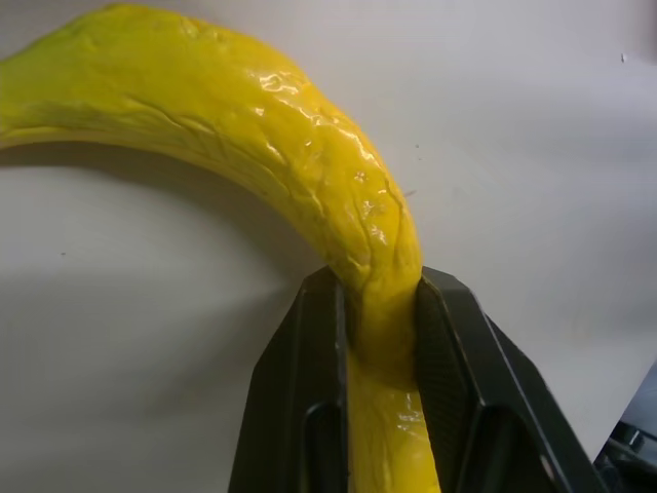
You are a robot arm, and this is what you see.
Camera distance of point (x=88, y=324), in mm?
88
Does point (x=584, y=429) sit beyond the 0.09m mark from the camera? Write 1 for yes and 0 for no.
1
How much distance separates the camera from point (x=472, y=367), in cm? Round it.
6
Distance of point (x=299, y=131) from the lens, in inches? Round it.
3
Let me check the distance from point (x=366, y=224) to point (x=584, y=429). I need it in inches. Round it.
6
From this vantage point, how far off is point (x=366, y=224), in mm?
76
